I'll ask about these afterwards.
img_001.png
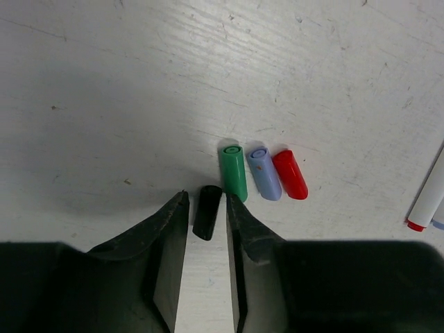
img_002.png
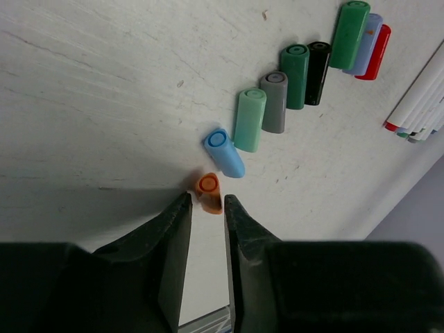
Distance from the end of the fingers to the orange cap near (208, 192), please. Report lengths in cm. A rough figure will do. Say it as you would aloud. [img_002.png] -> one centimetre
